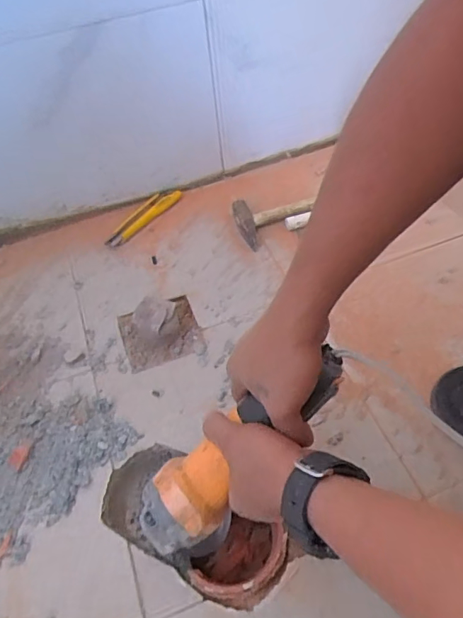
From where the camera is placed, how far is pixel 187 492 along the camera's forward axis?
421mm

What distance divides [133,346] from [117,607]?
0.997 ft

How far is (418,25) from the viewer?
24.9cm

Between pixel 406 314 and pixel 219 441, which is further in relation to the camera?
pixel 406 314

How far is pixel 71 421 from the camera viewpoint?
581mm

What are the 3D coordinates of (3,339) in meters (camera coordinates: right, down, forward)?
(-0.332, 0.044, 0.685)

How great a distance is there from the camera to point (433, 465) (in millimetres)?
521

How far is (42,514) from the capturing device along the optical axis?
51.5 cm

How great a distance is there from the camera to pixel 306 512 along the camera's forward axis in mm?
316

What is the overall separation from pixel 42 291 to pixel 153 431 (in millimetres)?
324

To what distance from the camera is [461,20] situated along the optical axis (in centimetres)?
23.2

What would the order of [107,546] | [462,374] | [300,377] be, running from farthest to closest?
[462,374] → [107,546] → [300,377]

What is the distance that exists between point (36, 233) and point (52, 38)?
0.329m

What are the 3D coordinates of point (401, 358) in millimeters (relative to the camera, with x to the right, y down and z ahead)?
(213, 62, 590)

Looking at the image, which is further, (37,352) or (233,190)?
(233,190)

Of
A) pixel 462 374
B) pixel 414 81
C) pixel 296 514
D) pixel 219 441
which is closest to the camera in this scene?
pixel 414 81

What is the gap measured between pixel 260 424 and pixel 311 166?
0.604 metres

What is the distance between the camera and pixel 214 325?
660 mm

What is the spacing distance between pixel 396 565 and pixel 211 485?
7.83 inches

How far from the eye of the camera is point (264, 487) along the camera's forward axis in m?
0.354

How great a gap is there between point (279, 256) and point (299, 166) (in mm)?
230

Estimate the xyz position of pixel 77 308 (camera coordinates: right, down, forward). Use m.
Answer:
(-0.233, -0.001, 0.711)

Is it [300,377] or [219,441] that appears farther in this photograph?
[219,441]
